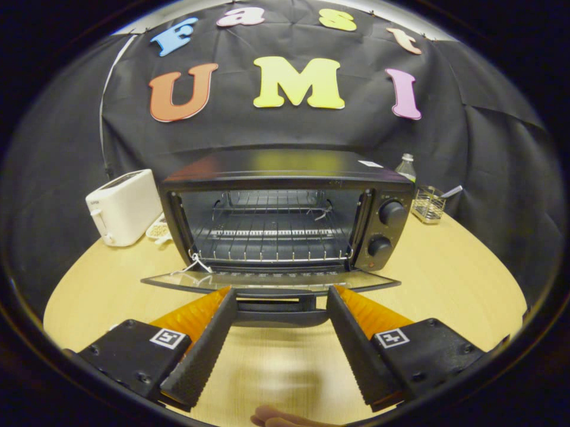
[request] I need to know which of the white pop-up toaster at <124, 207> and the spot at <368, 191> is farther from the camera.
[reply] the white pop-up toaster at <124, 207>
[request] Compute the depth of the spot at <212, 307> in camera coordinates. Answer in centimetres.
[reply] 10.6 centimetres
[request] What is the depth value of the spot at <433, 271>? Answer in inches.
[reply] 11.2 inches
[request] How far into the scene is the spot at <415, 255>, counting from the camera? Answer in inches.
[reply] 13.2 inches
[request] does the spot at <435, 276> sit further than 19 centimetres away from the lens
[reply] yes
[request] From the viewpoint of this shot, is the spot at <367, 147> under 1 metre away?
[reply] yes
